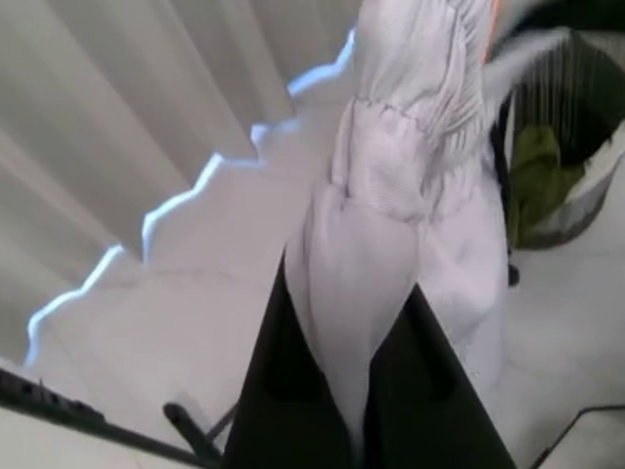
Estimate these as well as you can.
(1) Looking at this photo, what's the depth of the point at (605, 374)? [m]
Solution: 1.065
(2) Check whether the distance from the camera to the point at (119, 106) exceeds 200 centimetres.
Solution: no
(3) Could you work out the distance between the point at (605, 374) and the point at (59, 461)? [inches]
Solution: 46.9
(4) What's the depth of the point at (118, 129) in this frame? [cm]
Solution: 126.0
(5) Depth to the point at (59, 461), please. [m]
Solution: 1.221
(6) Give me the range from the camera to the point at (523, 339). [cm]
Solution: 113.5
